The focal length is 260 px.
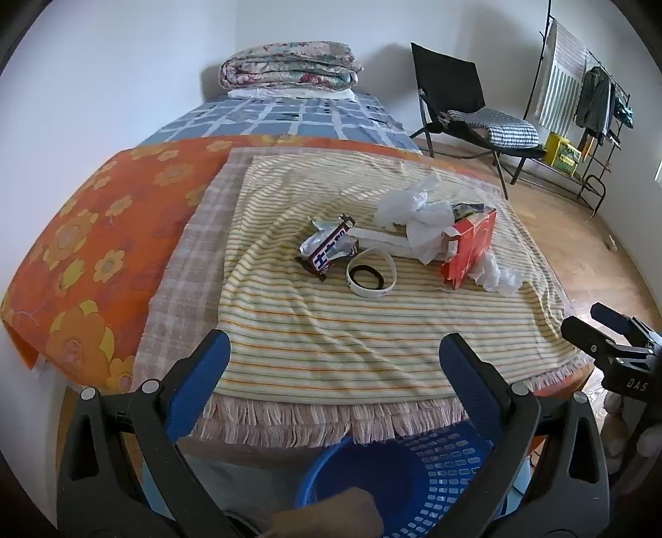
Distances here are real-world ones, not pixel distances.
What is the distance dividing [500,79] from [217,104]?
76.61 inches

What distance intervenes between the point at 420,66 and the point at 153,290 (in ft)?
5.651

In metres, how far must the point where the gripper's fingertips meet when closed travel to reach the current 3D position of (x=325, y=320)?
0.119

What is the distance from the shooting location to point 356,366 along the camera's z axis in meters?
0.219

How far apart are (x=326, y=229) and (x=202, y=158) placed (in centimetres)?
39.5

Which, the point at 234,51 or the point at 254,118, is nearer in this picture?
the point at 254,118

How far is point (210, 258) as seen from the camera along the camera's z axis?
0.931 ft

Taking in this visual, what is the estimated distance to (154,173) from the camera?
0.443 m

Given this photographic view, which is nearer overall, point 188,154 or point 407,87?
point 188,154

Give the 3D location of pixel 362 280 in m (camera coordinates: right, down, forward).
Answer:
(0.034, 0.022, 0.286)

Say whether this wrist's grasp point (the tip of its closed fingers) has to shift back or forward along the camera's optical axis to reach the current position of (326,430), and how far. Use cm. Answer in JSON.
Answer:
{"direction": "forward", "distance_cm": 4.7}

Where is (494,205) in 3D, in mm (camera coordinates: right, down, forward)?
(367, -127, 483)

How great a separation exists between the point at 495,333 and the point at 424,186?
21.7cm

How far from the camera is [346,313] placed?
0.255 m

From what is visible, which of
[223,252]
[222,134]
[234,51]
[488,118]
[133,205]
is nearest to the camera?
[223,252]

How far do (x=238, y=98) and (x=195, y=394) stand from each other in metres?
1.395

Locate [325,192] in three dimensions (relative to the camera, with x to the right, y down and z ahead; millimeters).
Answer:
(-11, -110, 396)

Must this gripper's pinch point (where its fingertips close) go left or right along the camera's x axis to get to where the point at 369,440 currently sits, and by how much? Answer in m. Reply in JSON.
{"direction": "right", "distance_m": 0.031}

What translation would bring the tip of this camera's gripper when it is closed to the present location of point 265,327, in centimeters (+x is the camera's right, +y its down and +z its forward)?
(-6.4, 2.9, 10.2)

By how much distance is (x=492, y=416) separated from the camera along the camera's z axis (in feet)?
0.191

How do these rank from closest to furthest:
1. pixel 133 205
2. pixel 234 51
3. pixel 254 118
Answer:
pixel 133 205, pixel 254 118, pixel 234 51

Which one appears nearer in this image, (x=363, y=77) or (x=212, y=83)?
(x=212, y=83)

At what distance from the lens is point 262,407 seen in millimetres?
185

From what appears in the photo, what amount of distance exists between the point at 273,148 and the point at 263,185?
0.452 ft

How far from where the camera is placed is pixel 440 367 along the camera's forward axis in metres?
0.223

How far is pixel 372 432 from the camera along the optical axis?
0.584 feet

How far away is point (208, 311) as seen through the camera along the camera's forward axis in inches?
9.28
